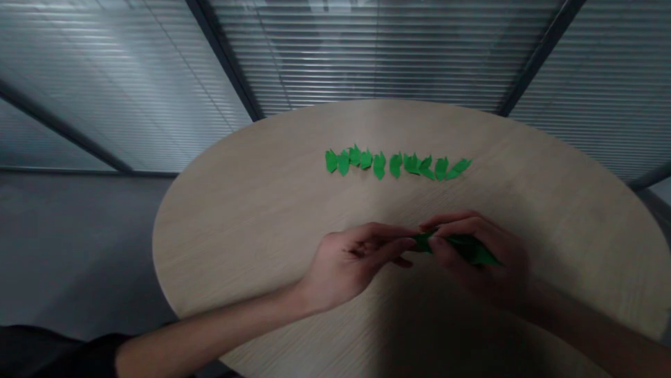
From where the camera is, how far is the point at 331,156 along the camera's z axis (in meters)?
0.439

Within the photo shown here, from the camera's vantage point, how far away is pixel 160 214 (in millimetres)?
391

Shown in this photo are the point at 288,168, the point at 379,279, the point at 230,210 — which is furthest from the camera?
the point at 288,168

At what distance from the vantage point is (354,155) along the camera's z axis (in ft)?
1.472

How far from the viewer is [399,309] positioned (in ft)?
0.757

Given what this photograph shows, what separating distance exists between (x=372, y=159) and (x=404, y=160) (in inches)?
2.56

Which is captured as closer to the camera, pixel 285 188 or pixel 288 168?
pixel 285 188

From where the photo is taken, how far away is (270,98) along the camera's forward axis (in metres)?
1.058

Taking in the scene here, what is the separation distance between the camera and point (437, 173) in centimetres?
40.6

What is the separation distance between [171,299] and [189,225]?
13.2cm

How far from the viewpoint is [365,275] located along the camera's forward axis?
191 mm

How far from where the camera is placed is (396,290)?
0.802 feet

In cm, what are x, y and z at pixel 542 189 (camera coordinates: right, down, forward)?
(38.6, 0.0, 35.2)

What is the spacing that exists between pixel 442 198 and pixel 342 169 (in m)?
0.204

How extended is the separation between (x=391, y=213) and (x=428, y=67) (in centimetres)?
84.1

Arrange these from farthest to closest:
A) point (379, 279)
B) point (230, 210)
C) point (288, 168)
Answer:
point (288, 168) → point (230, 210) → point (379, 279)

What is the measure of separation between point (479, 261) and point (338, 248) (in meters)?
0.130

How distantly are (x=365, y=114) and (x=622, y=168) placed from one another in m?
1.635

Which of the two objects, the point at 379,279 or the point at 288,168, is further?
the point at 288,168

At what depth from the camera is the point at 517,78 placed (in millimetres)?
797

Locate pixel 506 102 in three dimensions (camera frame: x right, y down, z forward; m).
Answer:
(0.723, -0.487, 0.851)

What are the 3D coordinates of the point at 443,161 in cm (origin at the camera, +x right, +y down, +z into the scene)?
(20.4, -7.0, 38.8)
